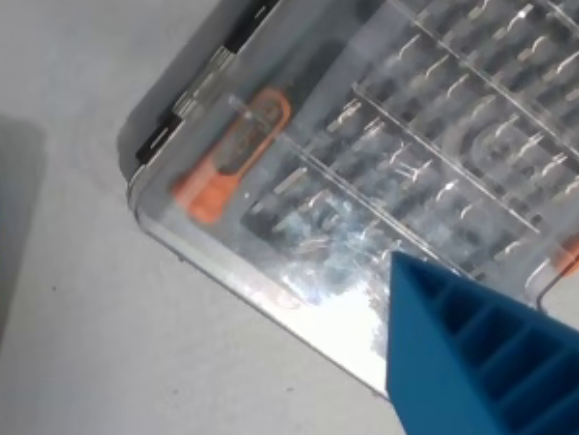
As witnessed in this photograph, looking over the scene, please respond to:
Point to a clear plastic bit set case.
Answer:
[469,68]

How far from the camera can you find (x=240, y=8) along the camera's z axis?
0.355m

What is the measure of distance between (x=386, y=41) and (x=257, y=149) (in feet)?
0.160

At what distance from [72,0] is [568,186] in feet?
0.534

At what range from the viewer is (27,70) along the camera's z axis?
355 millimetres

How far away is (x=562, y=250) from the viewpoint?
384mm

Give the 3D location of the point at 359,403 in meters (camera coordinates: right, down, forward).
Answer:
(0.025, 0.066, 0.417)

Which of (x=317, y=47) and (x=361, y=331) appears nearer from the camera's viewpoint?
(x=317, y=47)

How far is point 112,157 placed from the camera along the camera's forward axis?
0.370 metres

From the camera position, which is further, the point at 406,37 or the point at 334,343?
the point at 334,343

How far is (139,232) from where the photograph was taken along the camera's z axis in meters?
0.381

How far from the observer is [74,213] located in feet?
1.232

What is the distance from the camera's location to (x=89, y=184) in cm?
37.2

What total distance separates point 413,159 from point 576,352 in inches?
9.70

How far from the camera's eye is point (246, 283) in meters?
0.374

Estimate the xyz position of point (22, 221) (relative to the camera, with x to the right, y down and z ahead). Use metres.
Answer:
(-0.087, 0.001, 0.374)

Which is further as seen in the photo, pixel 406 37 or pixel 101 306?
pixel 101 306
